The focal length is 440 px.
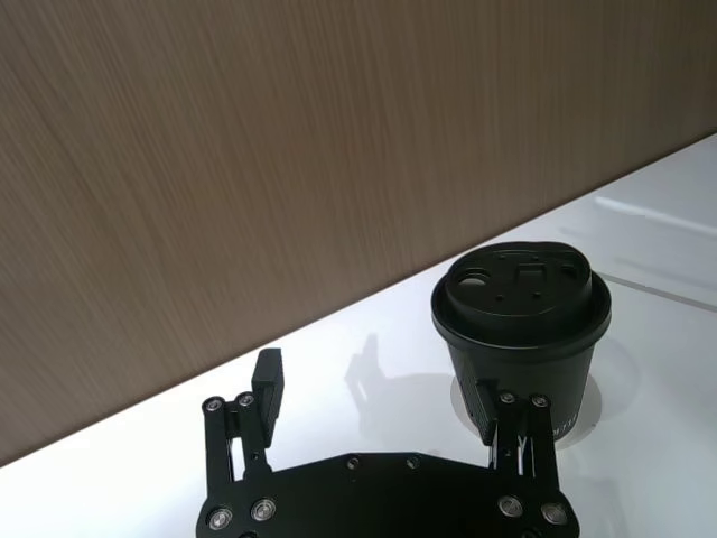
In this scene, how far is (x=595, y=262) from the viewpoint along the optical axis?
0.400 metres

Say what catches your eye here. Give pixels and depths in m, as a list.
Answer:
- cup [522,325]: 0.187 m

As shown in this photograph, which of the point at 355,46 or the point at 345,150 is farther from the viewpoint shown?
the point at 345,150

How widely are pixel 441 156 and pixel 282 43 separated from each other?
17.3 centimetres

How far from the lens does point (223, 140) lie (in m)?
0.319

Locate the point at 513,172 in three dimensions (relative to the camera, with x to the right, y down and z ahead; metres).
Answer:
(0.160, -0.106, 0.456)

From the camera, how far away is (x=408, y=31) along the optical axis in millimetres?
344

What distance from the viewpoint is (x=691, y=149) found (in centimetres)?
55.8

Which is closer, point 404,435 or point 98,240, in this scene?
point 404,435

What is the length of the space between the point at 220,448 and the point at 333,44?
0.297 metres

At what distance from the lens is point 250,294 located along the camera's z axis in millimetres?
385

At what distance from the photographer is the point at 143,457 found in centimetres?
32.5

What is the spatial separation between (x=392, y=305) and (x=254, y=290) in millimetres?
129

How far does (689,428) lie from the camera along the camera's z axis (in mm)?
241

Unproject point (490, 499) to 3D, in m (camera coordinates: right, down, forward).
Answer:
(0.029, 0.050, 0.097)

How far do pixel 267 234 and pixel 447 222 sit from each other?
0.185 metres

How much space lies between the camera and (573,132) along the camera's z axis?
0.469 m
